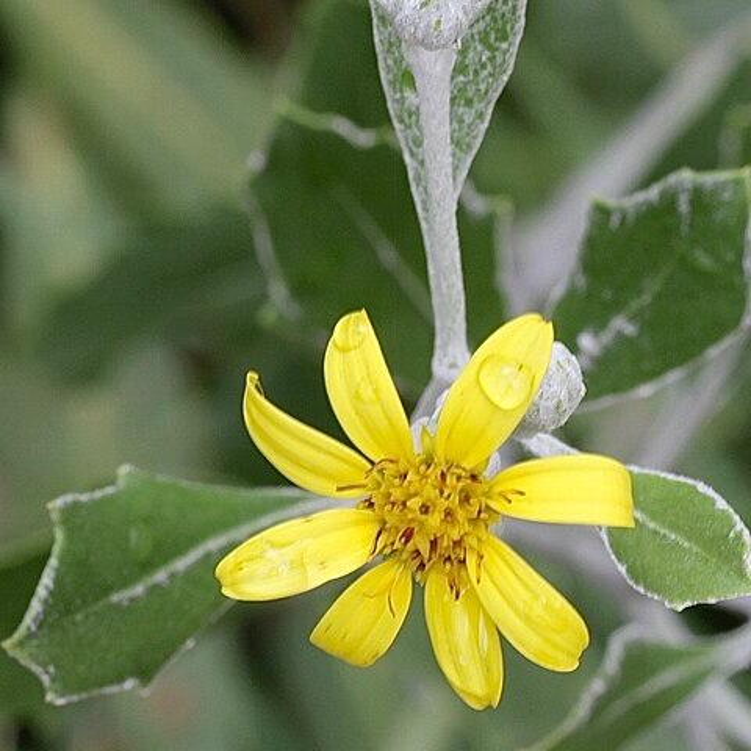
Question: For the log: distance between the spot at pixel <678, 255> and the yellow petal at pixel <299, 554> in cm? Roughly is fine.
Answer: roughly 6 cm

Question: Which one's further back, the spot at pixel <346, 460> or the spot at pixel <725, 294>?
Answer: the spot at pixel <725, 294>

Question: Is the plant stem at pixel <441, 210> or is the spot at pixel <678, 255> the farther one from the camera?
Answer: the spot at pixel <678, 255>

